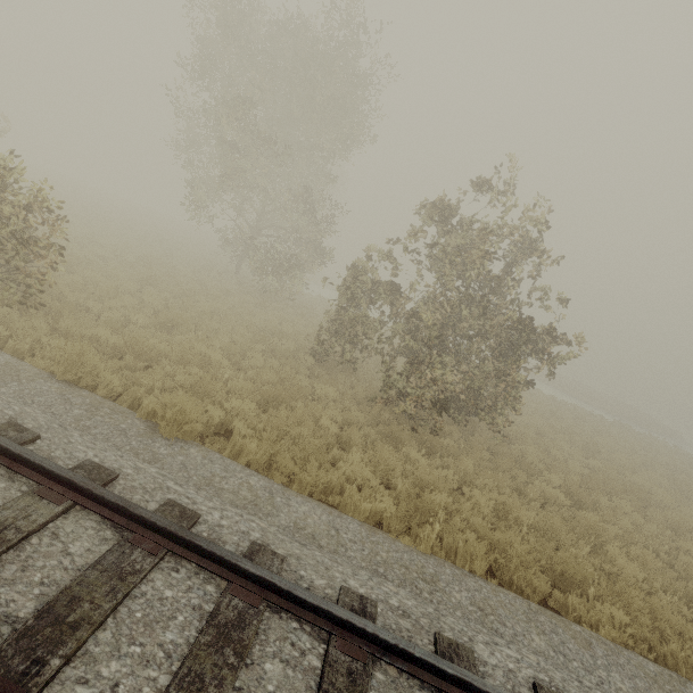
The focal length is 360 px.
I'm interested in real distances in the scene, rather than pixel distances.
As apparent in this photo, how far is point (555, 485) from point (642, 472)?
8.36m

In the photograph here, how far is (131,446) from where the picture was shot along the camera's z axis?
4.78 meters

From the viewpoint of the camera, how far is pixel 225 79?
19.0 m

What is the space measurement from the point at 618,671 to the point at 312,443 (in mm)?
4929

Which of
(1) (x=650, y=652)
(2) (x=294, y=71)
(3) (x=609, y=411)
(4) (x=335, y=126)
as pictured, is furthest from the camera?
(3) (x=609, y=411)

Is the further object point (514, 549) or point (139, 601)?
point (514, 549)

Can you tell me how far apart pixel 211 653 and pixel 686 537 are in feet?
42.7

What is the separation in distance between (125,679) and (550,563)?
690cm

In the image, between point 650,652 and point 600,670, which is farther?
point 650,652

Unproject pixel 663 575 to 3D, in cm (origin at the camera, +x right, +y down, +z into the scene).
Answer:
(672, 486, 772)

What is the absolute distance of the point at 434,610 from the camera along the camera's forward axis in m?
4.03

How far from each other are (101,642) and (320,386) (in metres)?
7.67

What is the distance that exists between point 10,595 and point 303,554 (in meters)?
2.48

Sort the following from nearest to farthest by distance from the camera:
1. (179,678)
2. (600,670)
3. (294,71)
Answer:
(179,678) < (600,670) < (294,71)

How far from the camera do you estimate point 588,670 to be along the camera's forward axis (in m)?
4.20

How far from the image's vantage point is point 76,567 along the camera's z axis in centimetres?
296

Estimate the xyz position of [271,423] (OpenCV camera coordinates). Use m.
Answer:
(-1.43, 1.48, 6.87)

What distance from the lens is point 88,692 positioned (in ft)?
7.46

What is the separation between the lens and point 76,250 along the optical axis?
539 inches

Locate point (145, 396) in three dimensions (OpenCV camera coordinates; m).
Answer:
(-3.76, 0.95, 6.73)

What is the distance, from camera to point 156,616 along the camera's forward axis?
9.33 feet

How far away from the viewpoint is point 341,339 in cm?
1196

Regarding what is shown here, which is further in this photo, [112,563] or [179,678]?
[112,563]
